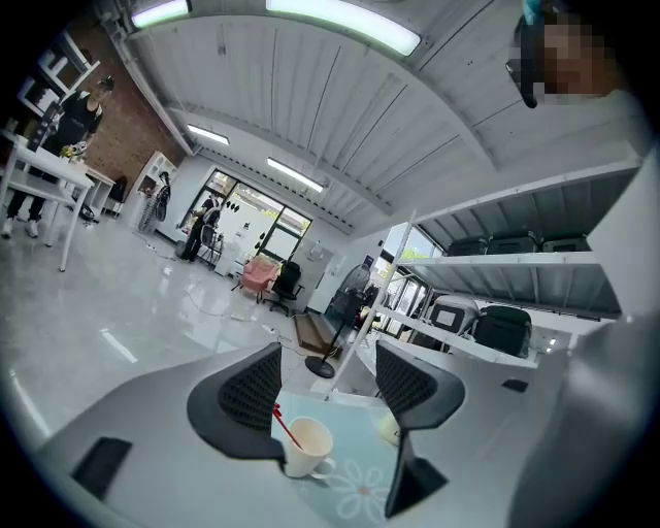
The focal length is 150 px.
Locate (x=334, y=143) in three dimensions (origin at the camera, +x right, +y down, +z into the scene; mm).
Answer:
(63, -1848, 2034)

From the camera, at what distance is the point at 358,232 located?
432.2 centimetres

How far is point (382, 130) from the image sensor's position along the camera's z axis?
1506 mm

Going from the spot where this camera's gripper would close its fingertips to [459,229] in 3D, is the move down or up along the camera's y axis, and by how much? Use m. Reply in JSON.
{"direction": "up", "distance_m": 0.348}

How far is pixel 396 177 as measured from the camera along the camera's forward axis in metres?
2.142

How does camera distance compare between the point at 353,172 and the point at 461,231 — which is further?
the point at 353,172

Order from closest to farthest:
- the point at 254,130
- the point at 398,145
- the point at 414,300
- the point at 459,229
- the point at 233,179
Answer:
the point at 459,229 < the point at 398,145 < the point at 254,130 < the point at 233,179 < the point at 414,300

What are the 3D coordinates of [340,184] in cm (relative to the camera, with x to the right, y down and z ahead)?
(18.6, -145.1, 262.0)

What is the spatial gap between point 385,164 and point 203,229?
3.606m

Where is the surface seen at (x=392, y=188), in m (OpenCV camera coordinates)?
(1.054, -1.301, 2.398)

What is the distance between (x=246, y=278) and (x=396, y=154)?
11.010 ft

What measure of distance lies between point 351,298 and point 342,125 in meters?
2.312

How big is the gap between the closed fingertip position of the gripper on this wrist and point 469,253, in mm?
1114

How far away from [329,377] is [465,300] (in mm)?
1718

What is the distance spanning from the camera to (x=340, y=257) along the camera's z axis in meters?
4.347

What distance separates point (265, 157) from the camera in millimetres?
3024

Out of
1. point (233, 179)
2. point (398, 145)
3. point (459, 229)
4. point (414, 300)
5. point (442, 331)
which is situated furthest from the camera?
point (414, 300)

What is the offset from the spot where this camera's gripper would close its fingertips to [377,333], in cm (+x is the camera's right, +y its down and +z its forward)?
(159.6, 229.6, 478.3)

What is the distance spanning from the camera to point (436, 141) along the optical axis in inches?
50.42

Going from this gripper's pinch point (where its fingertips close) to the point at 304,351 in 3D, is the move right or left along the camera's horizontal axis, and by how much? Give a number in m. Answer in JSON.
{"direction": "left", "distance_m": 0.383}

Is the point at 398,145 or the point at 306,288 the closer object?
the point at 398,145

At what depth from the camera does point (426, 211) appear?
2354 mm

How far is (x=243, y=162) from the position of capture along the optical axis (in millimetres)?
3546

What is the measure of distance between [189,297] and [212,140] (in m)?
4.071

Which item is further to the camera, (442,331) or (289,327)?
(289,327)

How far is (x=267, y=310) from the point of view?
2.912 meters

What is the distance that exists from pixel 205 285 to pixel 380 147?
141.58 inches
